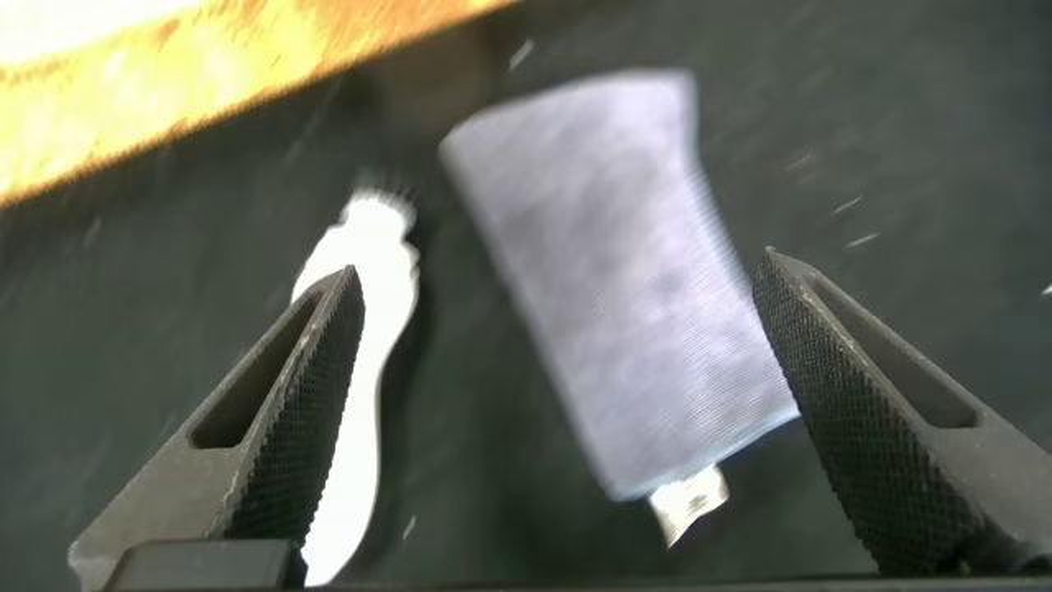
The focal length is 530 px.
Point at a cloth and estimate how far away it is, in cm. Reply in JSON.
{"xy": [571, 163], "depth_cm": 21.8}
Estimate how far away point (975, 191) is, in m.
0.286
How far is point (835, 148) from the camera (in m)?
0.277
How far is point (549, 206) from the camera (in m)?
0.215
